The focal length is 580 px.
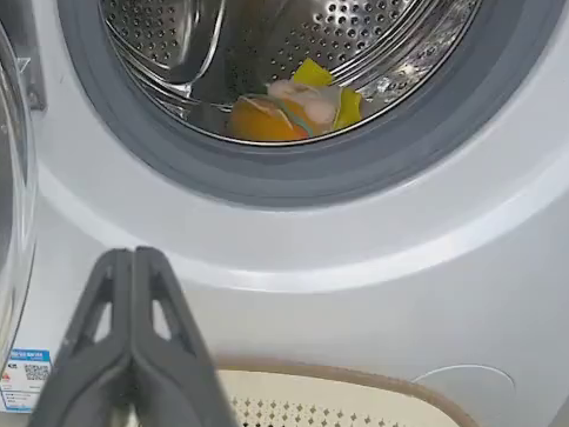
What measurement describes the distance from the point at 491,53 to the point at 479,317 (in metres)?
0.237

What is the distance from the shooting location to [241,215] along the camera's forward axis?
504mm

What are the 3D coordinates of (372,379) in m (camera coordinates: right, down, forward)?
(0.078, 0.156, 0.570)

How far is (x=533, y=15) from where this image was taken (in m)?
0.434

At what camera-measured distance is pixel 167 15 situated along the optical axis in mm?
770

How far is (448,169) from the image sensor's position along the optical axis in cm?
49.9

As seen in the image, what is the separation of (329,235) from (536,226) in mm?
158

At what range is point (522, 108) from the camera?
1.558 feet

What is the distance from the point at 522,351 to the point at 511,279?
97mm

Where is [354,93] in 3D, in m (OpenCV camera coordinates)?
(0.077, -0.141, 0.727)

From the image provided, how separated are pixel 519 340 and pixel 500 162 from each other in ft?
0.622

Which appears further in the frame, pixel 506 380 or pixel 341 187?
pixel 506 380

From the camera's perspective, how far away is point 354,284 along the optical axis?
0.536 meters

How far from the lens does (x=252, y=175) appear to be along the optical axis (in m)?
0.491

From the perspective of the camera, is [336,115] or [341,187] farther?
[336,115]

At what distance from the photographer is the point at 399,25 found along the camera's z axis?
0.762m

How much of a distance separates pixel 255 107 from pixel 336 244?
23.5cm

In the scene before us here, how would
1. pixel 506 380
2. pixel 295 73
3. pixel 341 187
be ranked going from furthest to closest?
1. pixel 295 73
2. pixel 506 380
3. pixel 341 187

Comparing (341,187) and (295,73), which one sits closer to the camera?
(341,187)

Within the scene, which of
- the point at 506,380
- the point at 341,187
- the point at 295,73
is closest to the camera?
the point at 341,187

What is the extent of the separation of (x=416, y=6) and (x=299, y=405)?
49.0 centimetres

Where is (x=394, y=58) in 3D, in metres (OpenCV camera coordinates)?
(0.124, -0.185, 0.744)

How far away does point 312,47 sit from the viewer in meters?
0.788
